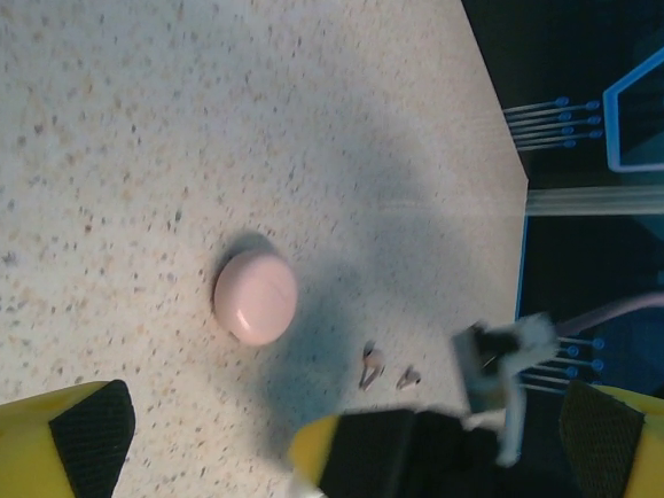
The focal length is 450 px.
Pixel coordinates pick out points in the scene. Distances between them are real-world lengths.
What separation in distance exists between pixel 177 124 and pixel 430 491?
196mm

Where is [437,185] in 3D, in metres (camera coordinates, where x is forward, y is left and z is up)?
(0.470, -0.112, 0.067)

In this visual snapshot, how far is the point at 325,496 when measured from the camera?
0.19m

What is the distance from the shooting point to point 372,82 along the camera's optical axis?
1.147 ft

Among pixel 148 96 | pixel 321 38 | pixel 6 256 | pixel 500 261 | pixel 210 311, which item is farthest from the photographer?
pixel 500 261

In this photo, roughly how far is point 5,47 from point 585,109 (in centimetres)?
71.5

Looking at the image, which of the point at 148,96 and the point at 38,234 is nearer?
the point at 38,234

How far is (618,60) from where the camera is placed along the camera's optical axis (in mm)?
557

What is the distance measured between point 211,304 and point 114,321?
0.164ft

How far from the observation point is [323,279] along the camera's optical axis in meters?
0.30

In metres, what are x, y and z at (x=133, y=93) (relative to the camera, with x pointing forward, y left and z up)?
(0.185, 0.083, 0.065)

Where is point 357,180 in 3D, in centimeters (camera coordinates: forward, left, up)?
(33.4, -1.9, 5.1)

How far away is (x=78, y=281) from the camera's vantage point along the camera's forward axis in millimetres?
169

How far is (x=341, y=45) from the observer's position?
313 millimetres

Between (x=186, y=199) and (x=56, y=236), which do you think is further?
(x=186, y=199)

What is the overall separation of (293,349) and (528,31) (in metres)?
0.51

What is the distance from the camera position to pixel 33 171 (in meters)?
0.15

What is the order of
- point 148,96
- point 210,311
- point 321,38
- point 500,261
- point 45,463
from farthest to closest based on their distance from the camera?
point 500,261 → point 321,38 → point 210,311 → point 148,96 → point 45,463

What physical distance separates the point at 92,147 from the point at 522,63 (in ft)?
1.94

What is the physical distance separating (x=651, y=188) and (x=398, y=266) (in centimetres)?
65.8

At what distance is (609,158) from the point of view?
0.74 m

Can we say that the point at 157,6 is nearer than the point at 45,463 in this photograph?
No

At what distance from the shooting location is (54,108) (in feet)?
0.53
